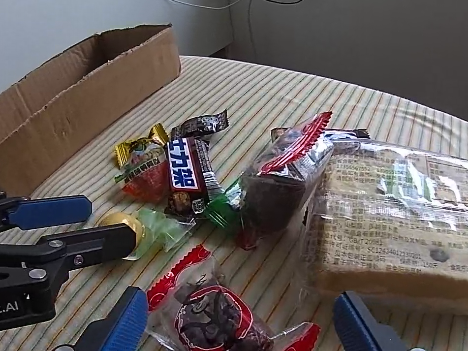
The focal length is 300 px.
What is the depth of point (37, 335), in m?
0.142
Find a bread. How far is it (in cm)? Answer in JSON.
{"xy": [404, 226], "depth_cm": 12.6}
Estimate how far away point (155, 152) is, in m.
0.209
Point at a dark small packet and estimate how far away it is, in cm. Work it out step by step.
Position in the image: (193, 184)
Endpoints: (169, 178), (216, 178)
Size in the image = 216 - 169 = 47 px
Actual size ≈ 3.1 cm
Distance from the camera = focal length * actual size / size in the image = 300 * 3.1 / 47 = 19.8 cm
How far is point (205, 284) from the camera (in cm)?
13.1
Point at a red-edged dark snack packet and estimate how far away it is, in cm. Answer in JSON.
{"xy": [199, 319], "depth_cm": 11.8}
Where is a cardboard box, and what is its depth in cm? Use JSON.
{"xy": [24, 133], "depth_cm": 18.9}
